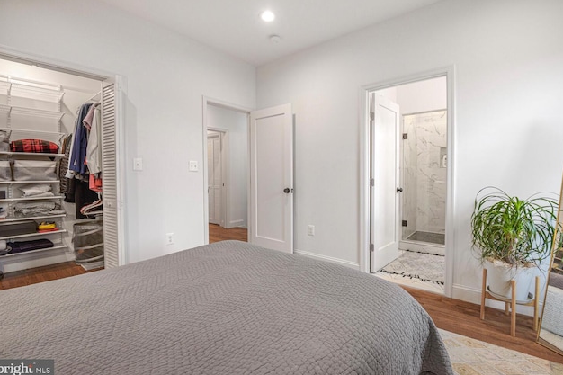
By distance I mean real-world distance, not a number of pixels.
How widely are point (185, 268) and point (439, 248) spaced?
3.79 meters

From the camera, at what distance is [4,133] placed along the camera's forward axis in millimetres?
3016

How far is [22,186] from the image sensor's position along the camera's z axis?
3.29 meters

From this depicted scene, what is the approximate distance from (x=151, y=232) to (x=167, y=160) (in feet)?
2.54

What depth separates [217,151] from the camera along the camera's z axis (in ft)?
19.8

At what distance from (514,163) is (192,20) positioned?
3177 mm

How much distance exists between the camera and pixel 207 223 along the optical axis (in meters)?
3.33

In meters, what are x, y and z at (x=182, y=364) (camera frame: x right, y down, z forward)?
(-0.24, 0.43, 0.67)

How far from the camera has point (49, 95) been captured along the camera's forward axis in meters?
3.40

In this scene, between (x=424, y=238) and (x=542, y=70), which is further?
(x=424, y=238)

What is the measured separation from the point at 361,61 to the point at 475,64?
107 centimetres

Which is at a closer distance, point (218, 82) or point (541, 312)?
point (541, 312)

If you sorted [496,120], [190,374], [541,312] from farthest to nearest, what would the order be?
[496,120]
[541,312]
[190,374]

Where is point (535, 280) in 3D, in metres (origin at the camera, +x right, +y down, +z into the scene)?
(1.83, 0.67, 1.98)

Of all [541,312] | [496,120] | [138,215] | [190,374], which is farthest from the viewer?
[138,215]

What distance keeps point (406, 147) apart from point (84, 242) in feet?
15.6

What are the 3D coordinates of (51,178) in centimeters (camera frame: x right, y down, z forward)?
(-289, -11, 341)

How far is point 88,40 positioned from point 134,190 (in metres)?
1.36

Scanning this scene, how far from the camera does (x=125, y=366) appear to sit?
0.66 metres

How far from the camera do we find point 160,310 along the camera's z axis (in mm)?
932

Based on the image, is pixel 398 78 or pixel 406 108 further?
pixel 406 108

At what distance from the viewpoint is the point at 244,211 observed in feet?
19.9

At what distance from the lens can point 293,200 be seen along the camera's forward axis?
11.8 ft
